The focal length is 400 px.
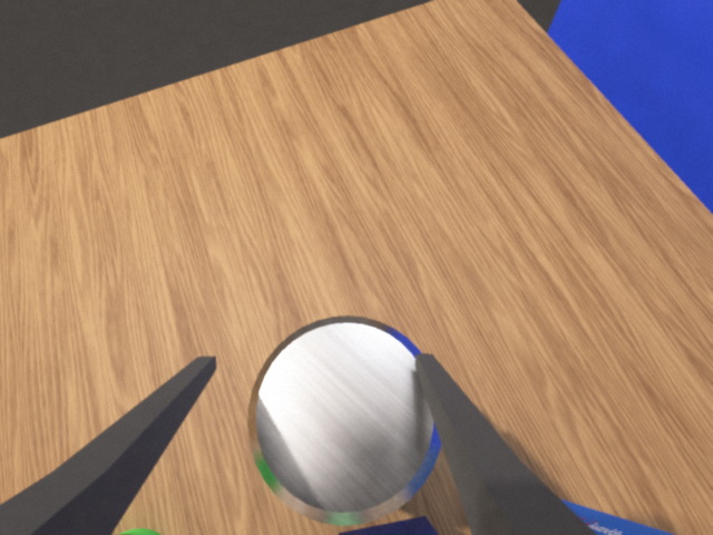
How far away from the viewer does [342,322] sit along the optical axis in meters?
0.14

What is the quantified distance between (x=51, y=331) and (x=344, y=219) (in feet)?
0.71

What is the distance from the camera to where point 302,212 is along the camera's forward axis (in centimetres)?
30.3

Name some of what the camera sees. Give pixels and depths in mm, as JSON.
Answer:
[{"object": "can", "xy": [342, 421], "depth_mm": 129}]

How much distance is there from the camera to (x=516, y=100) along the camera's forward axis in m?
0.34

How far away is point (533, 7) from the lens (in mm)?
1587

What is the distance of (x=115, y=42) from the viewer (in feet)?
5.25

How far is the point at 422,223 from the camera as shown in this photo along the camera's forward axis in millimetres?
295

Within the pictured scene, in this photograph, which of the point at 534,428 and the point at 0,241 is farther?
the point at 0,241

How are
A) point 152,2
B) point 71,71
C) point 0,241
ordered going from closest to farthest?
point 0,241
point 71,71
point 152,2

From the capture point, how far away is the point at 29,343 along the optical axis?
10.64 inches

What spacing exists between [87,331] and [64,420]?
57 millimetres

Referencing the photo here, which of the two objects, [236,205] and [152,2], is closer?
[236,205]

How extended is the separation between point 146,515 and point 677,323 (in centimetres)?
34.6

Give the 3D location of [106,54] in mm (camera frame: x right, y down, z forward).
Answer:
(-987, -842, 1575)

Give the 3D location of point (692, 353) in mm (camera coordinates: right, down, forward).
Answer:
(211, 54, 251)

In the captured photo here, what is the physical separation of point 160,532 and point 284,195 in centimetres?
22.8

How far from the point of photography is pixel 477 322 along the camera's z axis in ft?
0.87
